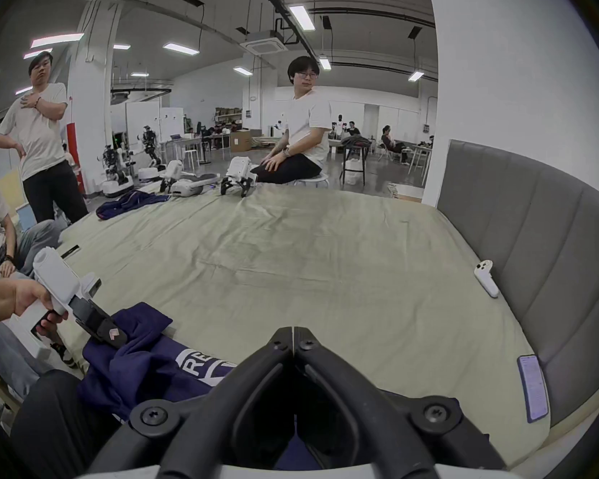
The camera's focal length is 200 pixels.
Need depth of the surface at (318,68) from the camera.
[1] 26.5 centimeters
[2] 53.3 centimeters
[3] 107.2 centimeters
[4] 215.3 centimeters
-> 3
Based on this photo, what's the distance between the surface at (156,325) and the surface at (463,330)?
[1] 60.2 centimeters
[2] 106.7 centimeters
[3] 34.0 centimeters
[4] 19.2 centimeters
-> 1
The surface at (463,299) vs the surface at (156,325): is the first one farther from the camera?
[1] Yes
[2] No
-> 1
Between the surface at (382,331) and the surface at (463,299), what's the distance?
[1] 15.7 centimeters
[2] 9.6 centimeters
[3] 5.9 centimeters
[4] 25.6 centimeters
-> 4
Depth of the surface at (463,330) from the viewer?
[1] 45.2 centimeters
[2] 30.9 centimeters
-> 2
